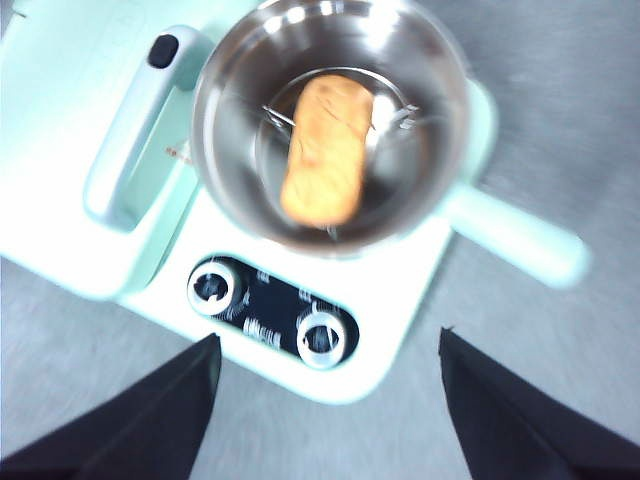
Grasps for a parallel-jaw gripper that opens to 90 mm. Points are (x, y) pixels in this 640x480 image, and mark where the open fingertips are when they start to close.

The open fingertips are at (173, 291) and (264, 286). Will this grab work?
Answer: Yes

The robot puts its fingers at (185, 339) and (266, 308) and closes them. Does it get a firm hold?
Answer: No

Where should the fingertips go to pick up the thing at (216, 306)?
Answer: [[216, 241], [221, 325]]

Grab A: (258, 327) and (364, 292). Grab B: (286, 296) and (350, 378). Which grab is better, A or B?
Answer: B

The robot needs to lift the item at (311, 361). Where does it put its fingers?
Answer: [[285, 343], [361, 321]]

